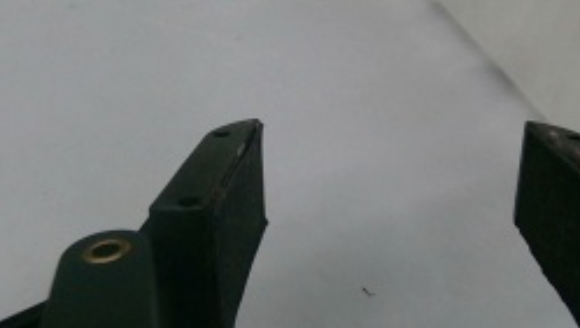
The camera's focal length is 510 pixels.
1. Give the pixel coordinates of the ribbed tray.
No ribbed tray in this image
2. From the camera, how far is the point at column 299, row 305? Round it.
Around 6 inches
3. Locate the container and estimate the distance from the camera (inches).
Not found
4. Camera-to-point at column 481, row 277 range? Round it.
Around 6 inches
5. Based on this photo, what's the distance between the point at column 334, row 98 and the white sheet at column 82, row 26? Round it.
Around 4 inches
